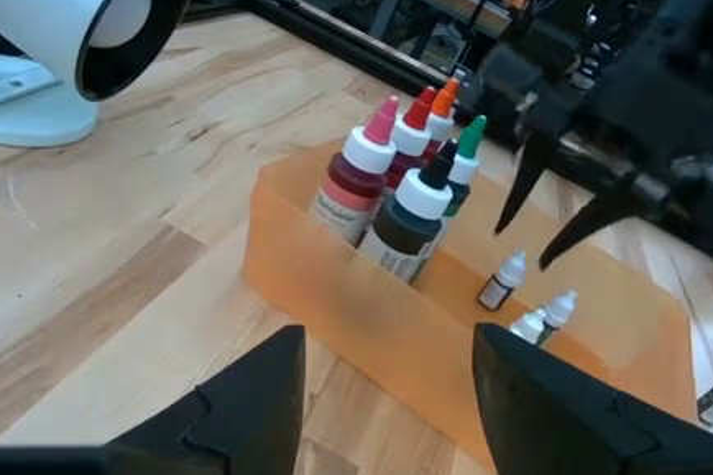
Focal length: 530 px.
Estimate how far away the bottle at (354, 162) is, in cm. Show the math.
Physical size ~ 3.1 cm
Edge pixels: (337, 154), (385, 176)
Size in pixels = sqrt((385 - 337)**2 + (176 - 154)**2) = 53 px
Distance from the camera = focal length * physical size / size in pixels = 530 * 3.1 / 53 = 31.0 cm
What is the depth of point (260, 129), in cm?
49.7
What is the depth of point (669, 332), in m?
0.359
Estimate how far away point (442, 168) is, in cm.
28.4
